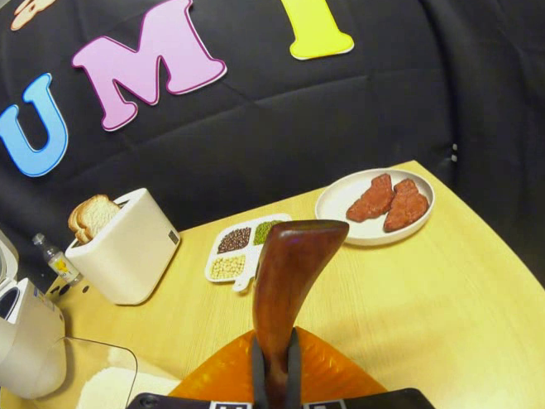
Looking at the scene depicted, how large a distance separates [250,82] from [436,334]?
2.064 ft

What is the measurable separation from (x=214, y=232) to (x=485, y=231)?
51.4 centimetres

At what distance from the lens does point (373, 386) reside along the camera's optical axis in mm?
70

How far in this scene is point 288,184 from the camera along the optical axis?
701 millimetres

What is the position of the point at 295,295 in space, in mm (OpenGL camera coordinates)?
(9, -40, -98)

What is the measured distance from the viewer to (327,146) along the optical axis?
658 millimetres

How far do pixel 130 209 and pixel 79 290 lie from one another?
38.4 cm

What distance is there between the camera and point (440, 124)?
2.148 ft

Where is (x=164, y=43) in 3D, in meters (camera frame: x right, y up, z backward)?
(-0.253, 0.434, -0.478)

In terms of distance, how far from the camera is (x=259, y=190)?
70.0 centimetres

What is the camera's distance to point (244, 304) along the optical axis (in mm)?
348

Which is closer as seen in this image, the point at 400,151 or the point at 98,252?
the point at 98,252

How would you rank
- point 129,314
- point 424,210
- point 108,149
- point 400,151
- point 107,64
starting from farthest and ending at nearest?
point 400,151 → point 108,149 → point 107,64 → point 129,314 → point 424,210

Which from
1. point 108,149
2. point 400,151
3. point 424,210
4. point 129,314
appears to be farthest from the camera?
point 400,151

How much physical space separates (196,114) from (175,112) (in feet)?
0.17

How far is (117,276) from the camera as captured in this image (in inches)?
15.42

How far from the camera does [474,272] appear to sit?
0.779 feet

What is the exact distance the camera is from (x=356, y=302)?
28.3 centimetres

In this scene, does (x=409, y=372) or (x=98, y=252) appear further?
(x=98, y=252)

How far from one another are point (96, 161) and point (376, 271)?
728 mm

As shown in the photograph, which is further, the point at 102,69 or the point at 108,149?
the point at 108,149

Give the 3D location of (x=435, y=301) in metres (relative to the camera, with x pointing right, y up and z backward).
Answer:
(0.180, -0.120, -0.234)

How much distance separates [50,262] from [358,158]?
925 millimetres
